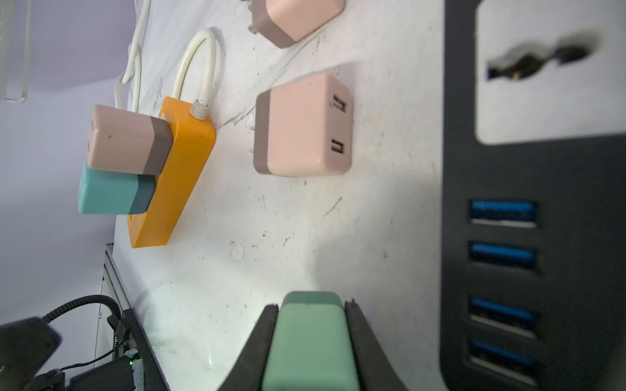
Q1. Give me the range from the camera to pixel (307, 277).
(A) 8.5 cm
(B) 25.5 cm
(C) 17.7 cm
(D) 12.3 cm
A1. (D)

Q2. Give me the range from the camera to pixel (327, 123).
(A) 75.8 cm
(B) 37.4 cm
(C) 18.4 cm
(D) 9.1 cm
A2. (D)

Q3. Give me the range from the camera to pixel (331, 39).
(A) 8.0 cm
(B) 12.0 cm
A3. (B)

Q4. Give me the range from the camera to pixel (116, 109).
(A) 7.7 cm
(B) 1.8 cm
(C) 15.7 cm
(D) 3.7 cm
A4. (C)

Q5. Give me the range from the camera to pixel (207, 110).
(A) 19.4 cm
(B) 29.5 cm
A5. (A)

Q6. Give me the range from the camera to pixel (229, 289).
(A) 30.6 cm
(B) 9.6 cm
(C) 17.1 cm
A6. (C)

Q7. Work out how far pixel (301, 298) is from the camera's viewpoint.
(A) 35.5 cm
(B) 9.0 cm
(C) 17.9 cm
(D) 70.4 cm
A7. (B)

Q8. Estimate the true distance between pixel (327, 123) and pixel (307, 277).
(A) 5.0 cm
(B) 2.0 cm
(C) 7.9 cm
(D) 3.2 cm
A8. (C)

